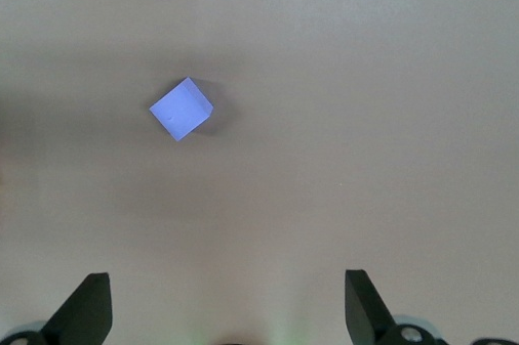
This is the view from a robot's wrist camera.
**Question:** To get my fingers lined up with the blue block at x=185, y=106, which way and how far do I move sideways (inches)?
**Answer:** left by 3.2 inches

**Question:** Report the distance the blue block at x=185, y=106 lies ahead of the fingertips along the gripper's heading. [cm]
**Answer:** 39.1 centimetres

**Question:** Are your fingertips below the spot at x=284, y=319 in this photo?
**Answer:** no

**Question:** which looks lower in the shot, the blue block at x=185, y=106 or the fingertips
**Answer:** the fingertips

